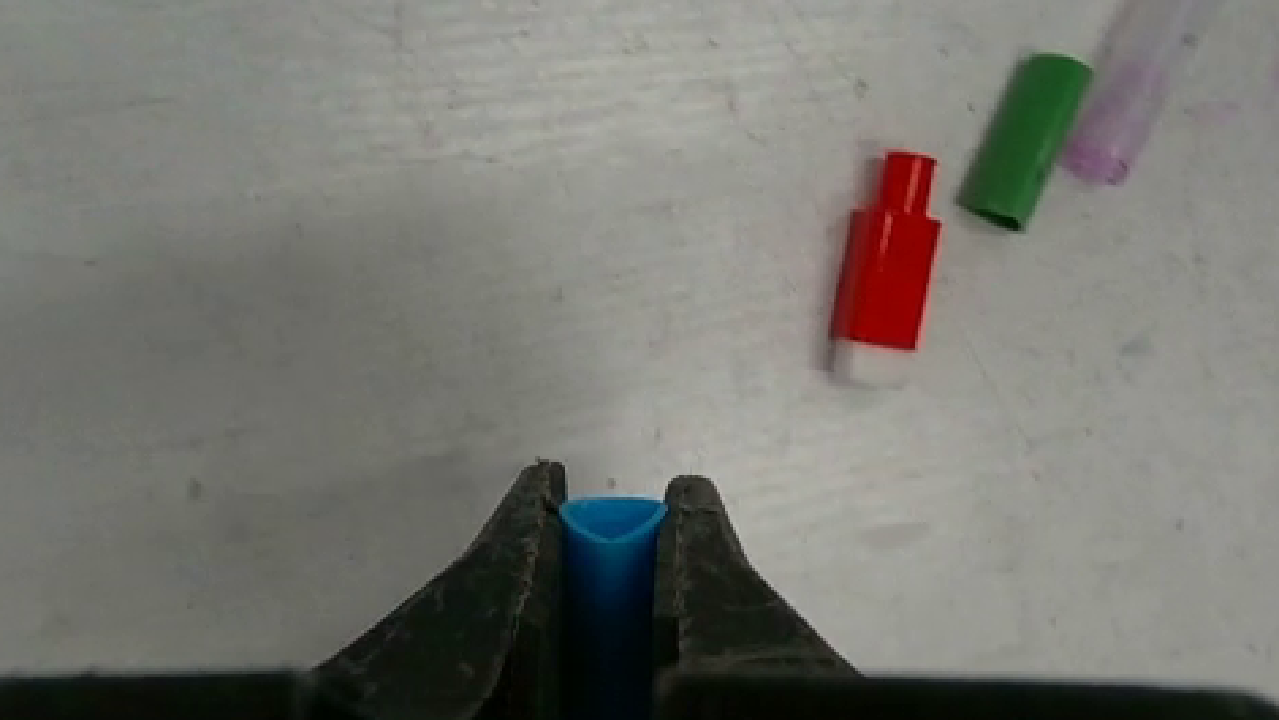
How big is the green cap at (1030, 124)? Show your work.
True size ≈ 3.1 cm
Edges: (989, 218), (1061, 57)
Size in pixels = √((1061 - 989)² + (218 - 57)²) = 176 px
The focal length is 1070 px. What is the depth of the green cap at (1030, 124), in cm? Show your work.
Depth = focal length · true size / size in pixels = 1070 · 3.1 / 176 = 18.8 cm
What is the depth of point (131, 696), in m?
0.03
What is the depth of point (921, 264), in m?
0.18
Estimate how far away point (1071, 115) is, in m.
0.19
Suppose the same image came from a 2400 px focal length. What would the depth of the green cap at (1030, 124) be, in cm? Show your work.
Depth = focal length · true size / size in pixels = 2400 · 3.1 / 176 = 42.3 cm
